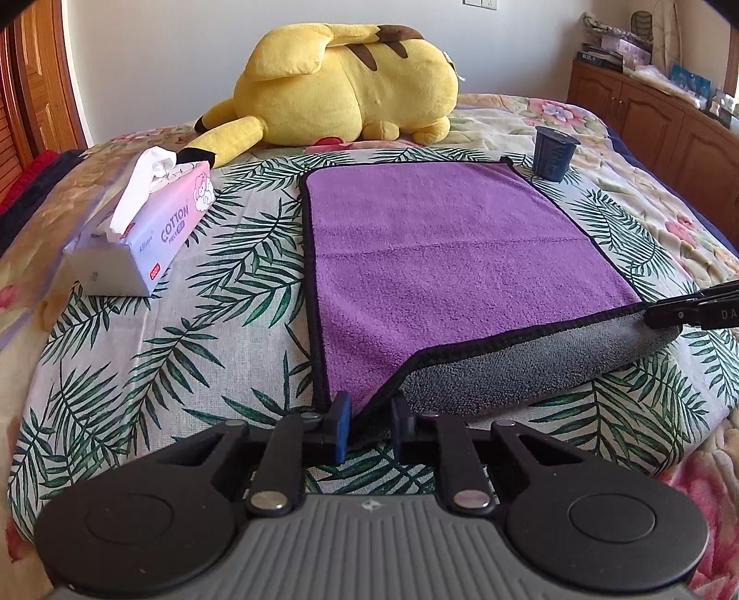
Tell me the distance from the viewpoint to pixel [618, 278]. I need it in cm. Reply in plain English.
25.3 cm from the camera.
how far is it pixel [635, 297] to pixel [303, 263]
I need it in cm. Reply in plain English.
I get 28.2 cm.
Depth to pixel [176, 56], please. I need it in cm. Reply in plain English.
It's 94.9 cm away.
please estimate depth for pixel [635, 297]
I need it in cm. Reply in plain English.
Pixel [635, 297] sits about 23.5 cm away.
Quick one: pixel [601, 341] nearer the lens than pixel [651, 296]? True or false?
True
How far are pixel [415, 221] and pixel [176, 56] from each other? I need it in cm. Reply in plain English.
My estimate is 149.4 cm.
Estimate how far pixel [651, 296] lies from pixel [618, 278] in the physical scene. I need it in cm. Reply in plain English.
About 4.4 cm apart.
How far away does pixel [303, 263] sit from the point where this was shot? I need it in cm. Reply in plain English.
Somewhere near 25.2 cm.
